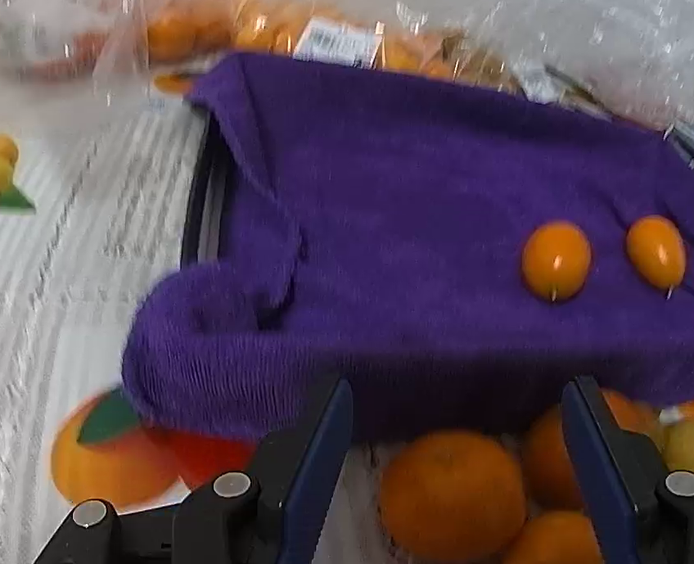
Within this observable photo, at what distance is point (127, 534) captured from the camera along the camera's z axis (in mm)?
76

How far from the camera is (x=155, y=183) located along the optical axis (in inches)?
8.92

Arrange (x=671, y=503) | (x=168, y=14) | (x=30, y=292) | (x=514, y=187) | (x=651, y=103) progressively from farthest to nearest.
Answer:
(x=651, y=103)
(x=168, y=14)
(x=514, y=187)
(x=30, y=292)
(x=671, y=503)

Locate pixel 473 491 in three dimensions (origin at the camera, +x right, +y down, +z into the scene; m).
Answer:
(0.030, 0.054, 0.117)

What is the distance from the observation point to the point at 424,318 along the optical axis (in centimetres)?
19.1

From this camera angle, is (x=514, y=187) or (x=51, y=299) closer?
(x=51, y=299)

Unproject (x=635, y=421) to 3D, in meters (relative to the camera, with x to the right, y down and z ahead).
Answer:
(0.091, 0.047, 0.139)

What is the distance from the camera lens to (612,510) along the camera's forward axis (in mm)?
71

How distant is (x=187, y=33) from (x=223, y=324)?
271 millimetres

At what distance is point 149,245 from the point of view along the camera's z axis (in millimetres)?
199

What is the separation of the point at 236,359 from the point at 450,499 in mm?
65

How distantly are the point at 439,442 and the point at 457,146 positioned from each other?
22.0 centimetres

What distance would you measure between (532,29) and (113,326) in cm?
39.1

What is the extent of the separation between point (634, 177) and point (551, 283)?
0.570ft

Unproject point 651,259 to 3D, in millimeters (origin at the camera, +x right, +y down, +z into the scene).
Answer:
(158, -11, 229)

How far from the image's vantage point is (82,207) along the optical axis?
206mm

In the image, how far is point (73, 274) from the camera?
18.0cm

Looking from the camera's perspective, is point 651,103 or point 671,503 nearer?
point 671,503

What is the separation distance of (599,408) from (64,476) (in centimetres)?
14.7

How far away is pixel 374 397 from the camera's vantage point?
0.142 meters

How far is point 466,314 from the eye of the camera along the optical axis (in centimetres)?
19.9

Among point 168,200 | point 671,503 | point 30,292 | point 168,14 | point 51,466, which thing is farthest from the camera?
point 168,14

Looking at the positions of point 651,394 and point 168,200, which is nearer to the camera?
point 651,394
